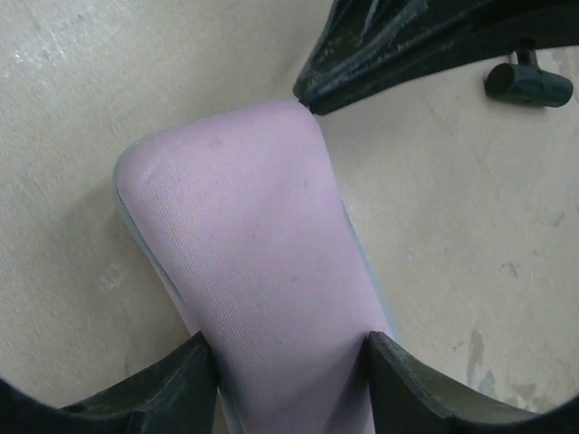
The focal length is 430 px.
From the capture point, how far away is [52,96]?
0.163 m

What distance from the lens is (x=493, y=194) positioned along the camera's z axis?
0.278 m

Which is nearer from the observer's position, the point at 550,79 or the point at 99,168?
the point at 99,168

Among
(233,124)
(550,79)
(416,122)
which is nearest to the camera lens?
(233,124)

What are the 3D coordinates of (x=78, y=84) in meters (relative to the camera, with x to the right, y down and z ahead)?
(-0.082, -0.051, 0.168)

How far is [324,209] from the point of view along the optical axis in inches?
5.36

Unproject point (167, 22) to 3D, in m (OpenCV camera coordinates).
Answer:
(-0.053, -0.085, 0.188)

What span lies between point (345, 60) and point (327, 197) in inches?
2.14

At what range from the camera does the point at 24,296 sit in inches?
5.93

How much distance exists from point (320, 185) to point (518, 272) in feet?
0.684

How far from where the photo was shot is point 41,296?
0.502ft

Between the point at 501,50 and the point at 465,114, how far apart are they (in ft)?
0.475

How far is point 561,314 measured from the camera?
29.7cm

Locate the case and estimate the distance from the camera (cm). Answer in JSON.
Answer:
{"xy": [260, 237], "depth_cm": 12.5}

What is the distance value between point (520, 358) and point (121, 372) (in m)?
0.243

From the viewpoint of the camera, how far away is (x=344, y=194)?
221 mm

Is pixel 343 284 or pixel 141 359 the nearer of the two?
pixel 343 284

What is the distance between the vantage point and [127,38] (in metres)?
0.179
